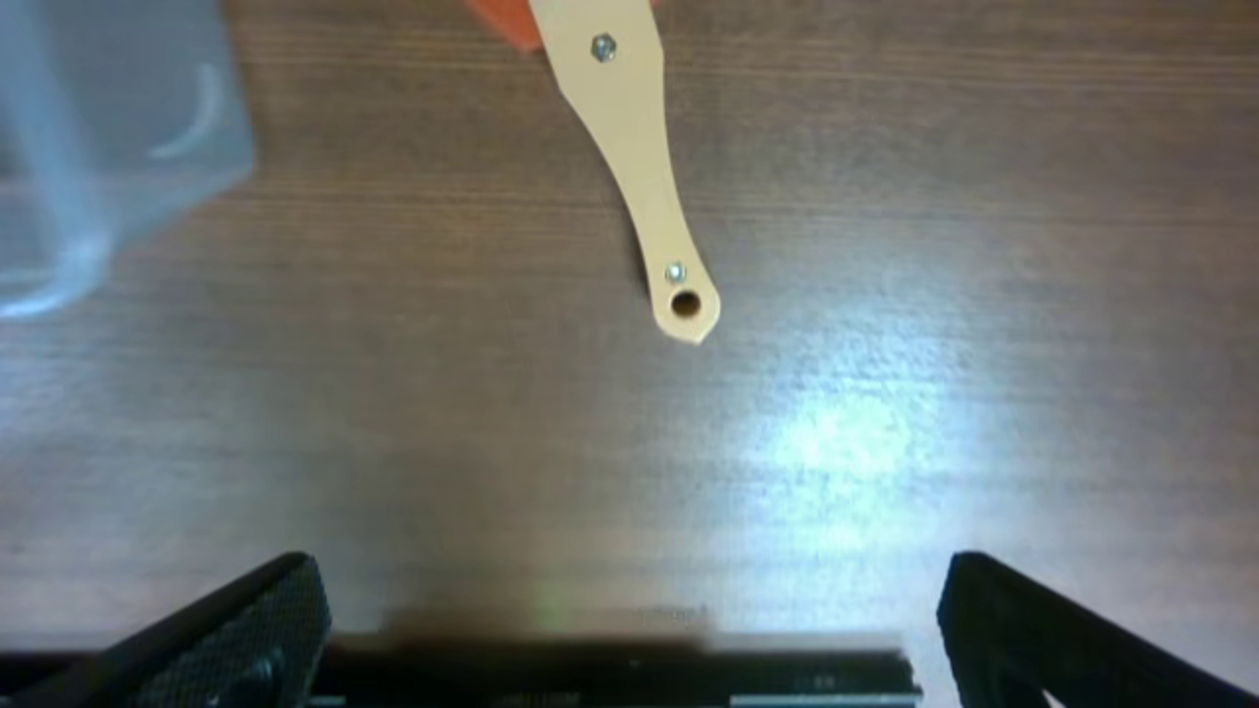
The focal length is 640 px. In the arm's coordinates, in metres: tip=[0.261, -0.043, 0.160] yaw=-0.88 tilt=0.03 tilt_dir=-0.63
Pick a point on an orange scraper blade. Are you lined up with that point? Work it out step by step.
Orange scraper blade: at (526, 38)
Going straight down, the gripper lands at: (613, 270)
Gap right in the image: about -0.028 m
Gap up in the image: about 0.079 m
Image right, in the arm's axes = (cos(yaw), sin(yaw)) = (cos(-0.88), sin(-0.88)) = (0.637, -0.771)
Image up, in the arm's axes = (-sin(yaw), cos(yaw)) = (0.771, 0.637)
Move = gap right * image right + gap up * image up = -0.028 * (0.637, -0.771) + 0.079 * (0.771, 0.637) = (0.043, 0.072) m
Target = tip + move = (0.261, -0.043) + (0.043, 0.072) = (0.304, 0.029) m
Distance to move = sqrt(0.043^2 + 0.072^2) = 0.084 m
Lined up (within 0.02 m)? 0.084 >= 0.02, so no
